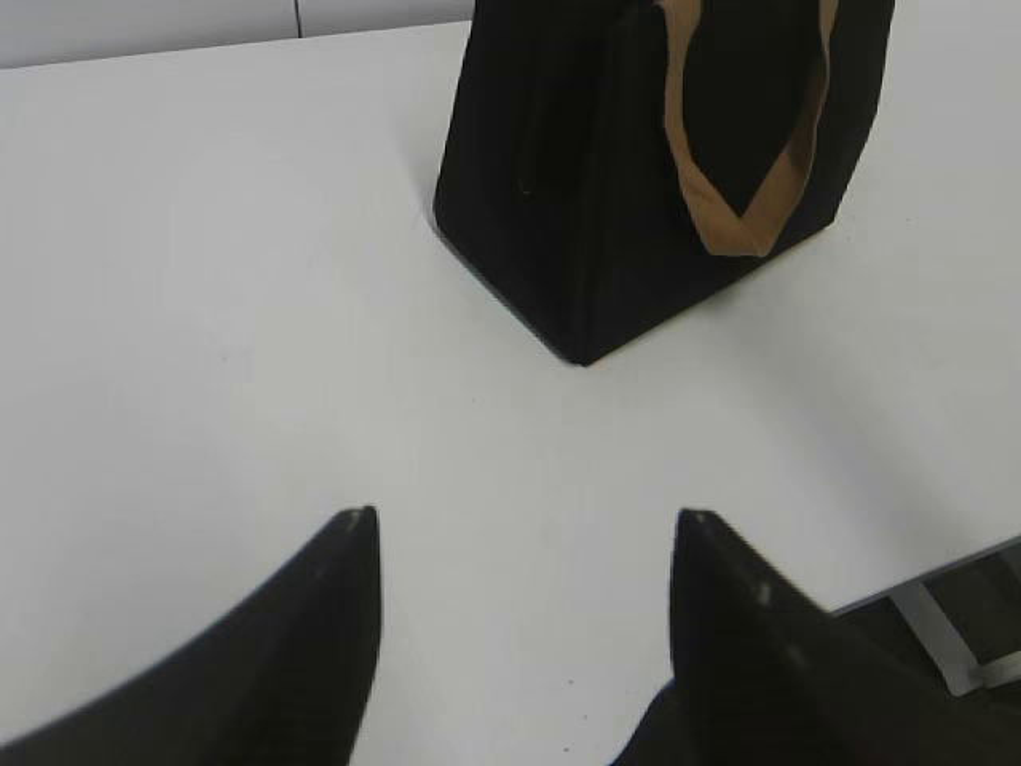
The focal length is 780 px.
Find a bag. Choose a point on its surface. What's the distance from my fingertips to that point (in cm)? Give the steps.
Where the fingertips would meet: at (528, 588), depth ≈ 12.0 cm
Bag: at (638, 176), depth ≈ 39.4 cm
Ahead = object depth - fingertip depth = 39.4 - 12.0 = 27.4 cm
Right of the fingertips ≈ 6.2 cm
Down from the fingertips ≈ -12.6 cm
Distance = √(ahead² + right² + down²) = √(27.4² + 6.2² + (-12.6)²) = 30.8 cm
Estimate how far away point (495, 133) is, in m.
0.422
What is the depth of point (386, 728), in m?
0.321
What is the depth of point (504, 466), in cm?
40.4
